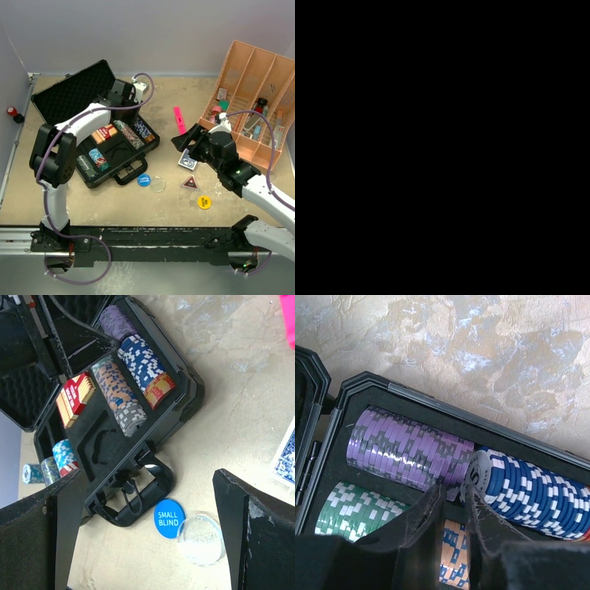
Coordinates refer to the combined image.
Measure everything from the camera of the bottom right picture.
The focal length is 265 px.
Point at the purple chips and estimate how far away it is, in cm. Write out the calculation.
Location: (401, 449)
Edges: (351, 432), (464, 473)
Span in the image = √((464 - 351)² + (473 - 432)²) = 120 px
Physical span ≈ 6.7 cm
Depth = focal length × physical span / span in the image = 265 × 6.7 / 120 = 14.8 cm
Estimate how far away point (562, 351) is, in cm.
21.1
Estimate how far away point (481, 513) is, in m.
0.097
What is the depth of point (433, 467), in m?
0.149
